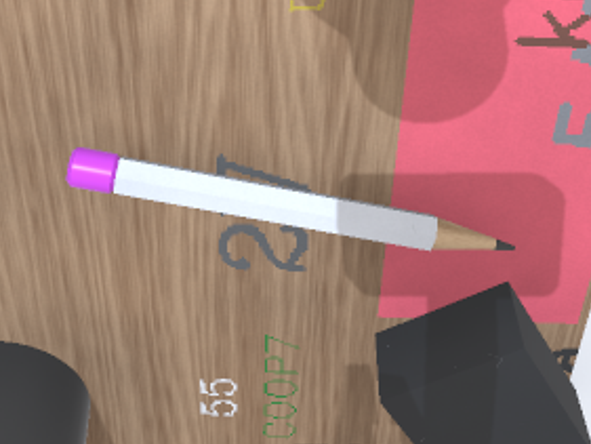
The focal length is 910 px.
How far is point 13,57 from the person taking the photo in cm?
20.2

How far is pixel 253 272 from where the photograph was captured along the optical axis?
9.56 inches

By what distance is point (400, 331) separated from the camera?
9.91 inches

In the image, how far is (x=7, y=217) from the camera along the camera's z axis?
0.23 m

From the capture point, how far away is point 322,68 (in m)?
0.20
